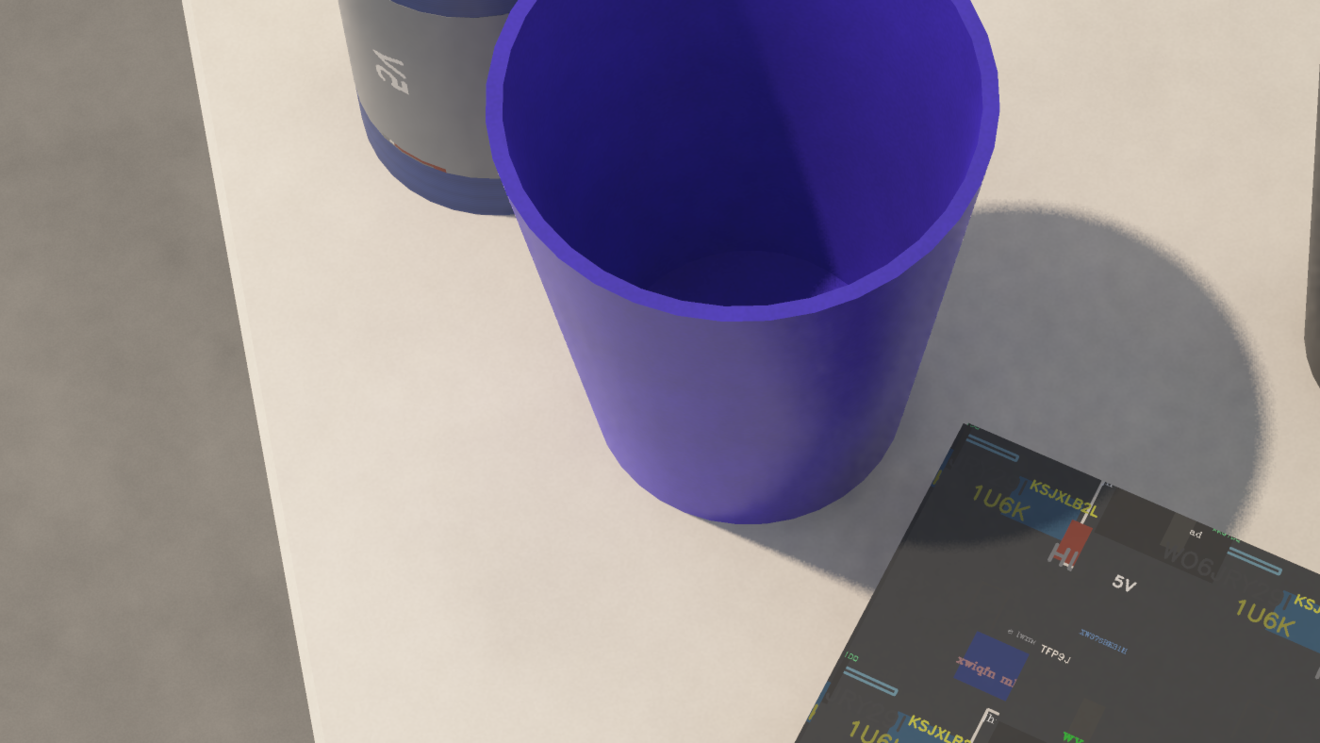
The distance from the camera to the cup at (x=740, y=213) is 0.73 m.
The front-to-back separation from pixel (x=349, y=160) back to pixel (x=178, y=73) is 0.73 m.
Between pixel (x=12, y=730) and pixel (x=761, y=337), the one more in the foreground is pixel (x=761, y=337).
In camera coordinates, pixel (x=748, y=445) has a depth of 0.67 m.
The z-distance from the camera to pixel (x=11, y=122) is 1.48 m.
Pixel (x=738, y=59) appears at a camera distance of 0.69 m.
